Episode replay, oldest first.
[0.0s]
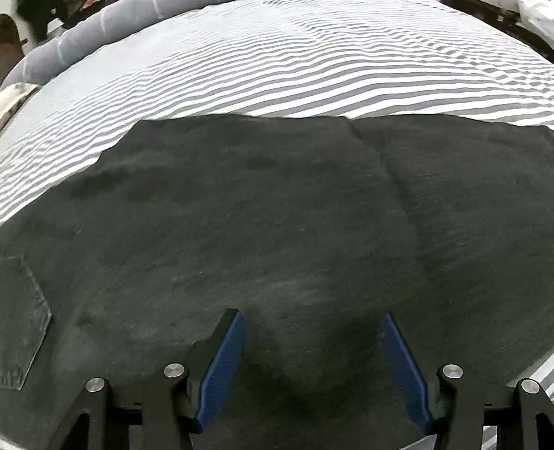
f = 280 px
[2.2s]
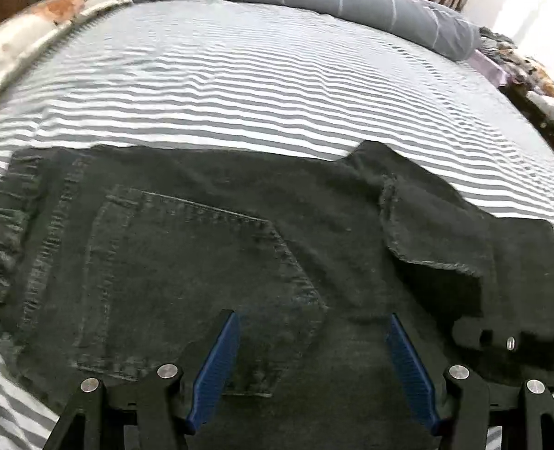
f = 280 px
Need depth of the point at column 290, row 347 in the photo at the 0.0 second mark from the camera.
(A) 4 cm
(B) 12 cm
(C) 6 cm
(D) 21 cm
B
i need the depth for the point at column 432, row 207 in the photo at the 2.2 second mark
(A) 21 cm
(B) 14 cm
A
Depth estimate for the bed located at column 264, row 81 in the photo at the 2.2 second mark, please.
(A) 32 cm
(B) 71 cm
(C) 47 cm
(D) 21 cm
A
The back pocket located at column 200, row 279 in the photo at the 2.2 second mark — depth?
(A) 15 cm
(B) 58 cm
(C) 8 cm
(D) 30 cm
A
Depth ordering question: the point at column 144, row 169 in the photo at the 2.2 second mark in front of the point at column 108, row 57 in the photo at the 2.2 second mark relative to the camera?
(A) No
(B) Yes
B
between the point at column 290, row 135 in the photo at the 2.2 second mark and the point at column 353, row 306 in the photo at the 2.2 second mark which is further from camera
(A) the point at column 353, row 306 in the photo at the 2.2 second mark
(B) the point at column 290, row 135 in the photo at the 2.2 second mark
B
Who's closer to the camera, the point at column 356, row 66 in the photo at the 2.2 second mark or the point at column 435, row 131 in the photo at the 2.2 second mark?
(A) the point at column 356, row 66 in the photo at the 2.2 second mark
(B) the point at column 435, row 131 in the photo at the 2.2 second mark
B
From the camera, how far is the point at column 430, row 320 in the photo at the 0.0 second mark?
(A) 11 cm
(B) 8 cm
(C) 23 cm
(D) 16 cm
A
